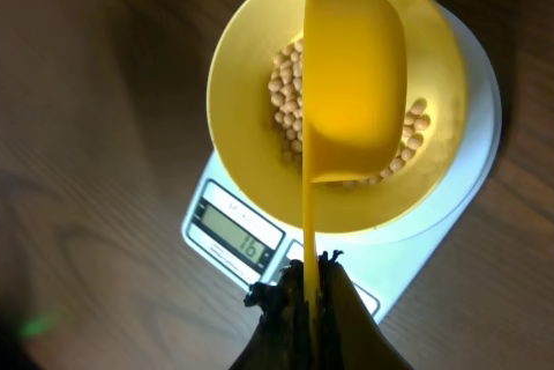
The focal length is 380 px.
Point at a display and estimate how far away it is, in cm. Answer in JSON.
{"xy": [215, 220], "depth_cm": 26.8}
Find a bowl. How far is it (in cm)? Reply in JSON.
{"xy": [358, 208], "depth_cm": 18.3}
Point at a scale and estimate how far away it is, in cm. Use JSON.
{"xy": [248, 243], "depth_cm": 26.0}
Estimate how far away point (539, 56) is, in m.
0.20
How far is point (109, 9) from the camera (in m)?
0.30
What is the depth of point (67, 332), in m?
0.36
